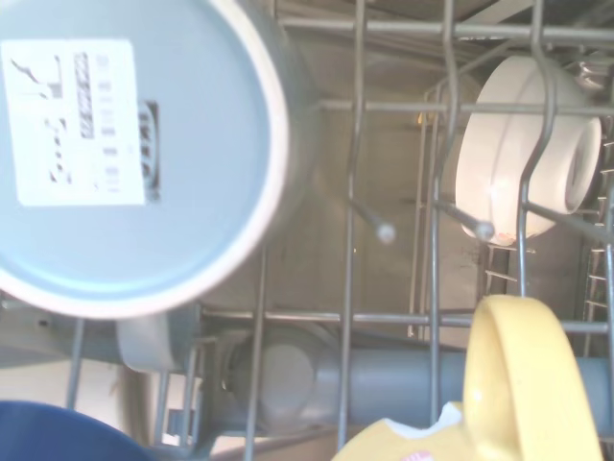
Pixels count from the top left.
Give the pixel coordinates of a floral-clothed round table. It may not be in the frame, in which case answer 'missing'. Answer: missing
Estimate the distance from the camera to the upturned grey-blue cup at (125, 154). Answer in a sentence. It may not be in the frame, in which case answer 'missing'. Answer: The camera is 0.117 meters from the upturned grey-blue cup at (125, 154).
